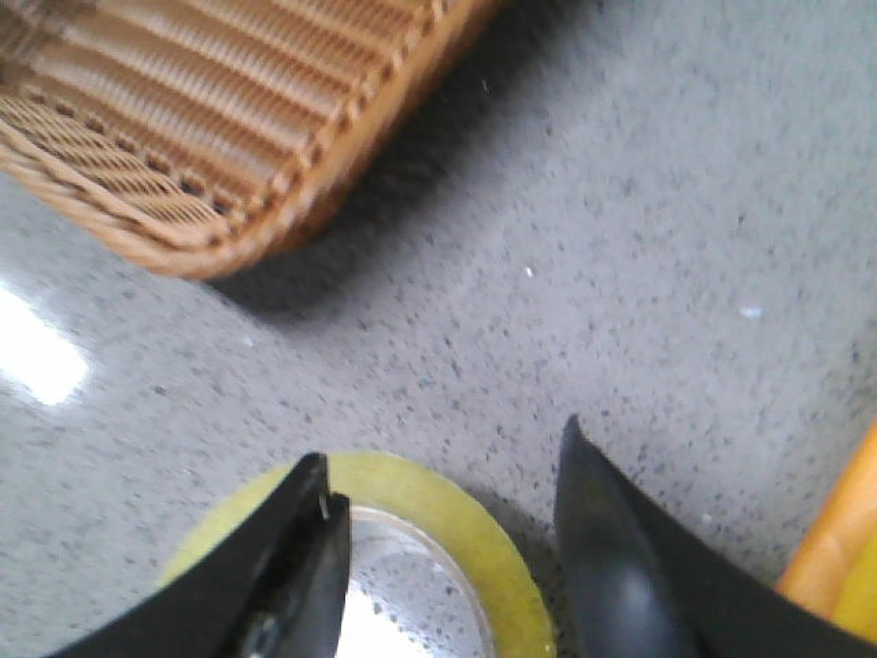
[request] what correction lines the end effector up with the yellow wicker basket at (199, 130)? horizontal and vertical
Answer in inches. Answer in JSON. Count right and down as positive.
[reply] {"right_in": -4.2, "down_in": -1.6}
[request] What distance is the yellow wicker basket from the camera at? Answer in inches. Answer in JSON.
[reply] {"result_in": 11.6}
